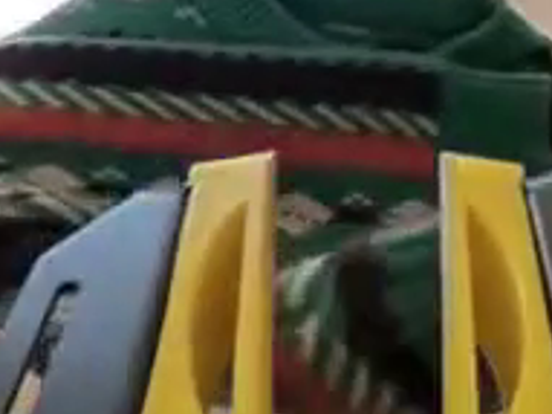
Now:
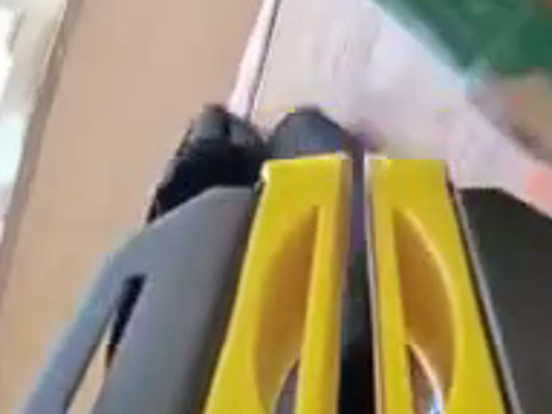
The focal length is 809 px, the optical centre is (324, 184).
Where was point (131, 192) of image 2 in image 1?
hidden
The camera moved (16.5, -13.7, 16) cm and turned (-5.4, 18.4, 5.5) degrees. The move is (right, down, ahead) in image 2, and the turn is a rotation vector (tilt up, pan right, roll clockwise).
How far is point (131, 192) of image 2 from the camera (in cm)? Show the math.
Match in image 1: hidden, so can't triangulate
Depth by eye ≈ 161.5 cm
